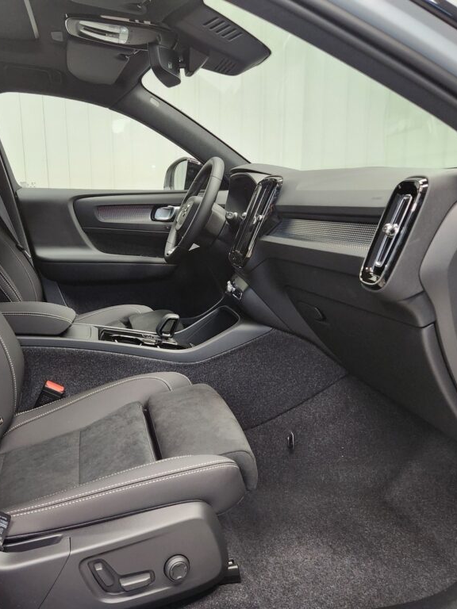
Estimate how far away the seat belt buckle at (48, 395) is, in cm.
141.5
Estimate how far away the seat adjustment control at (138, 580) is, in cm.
95.8
